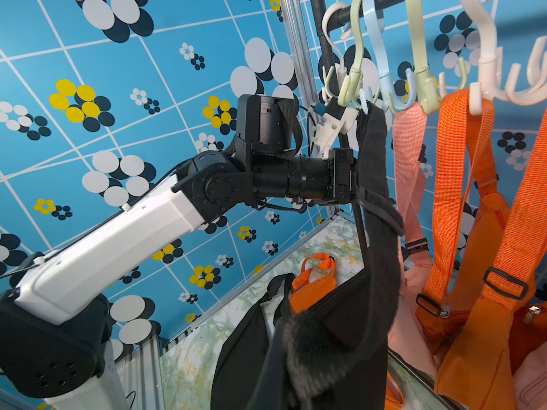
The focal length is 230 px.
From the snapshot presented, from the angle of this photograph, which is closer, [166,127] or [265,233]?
[166,127]

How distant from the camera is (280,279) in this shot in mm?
699

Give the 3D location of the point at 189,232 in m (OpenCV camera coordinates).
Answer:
(-0.101, 0.031, 0.285)

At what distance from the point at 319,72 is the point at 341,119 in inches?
16.18

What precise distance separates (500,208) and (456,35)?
0.281 metres

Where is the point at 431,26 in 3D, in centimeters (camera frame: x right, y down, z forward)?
(28.3, -29.9, 39.1)

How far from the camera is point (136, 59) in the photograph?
510 mm

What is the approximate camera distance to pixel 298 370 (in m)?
0.067

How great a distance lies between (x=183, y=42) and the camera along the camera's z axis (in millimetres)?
539

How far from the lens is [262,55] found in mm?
633

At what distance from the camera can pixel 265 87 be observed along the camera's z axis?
66.7cm

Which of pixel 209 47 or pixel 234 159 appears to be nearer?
pixel 234 159

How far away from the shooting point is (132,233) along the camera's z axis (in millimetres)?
264

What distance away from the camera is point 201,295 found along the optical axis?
2.528ft

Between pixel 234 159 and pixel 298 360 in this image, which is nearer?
pixel 298 360

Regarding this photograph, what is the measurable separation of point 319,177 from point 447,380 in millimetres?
290

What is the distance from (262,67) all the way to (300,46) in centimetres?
12.2
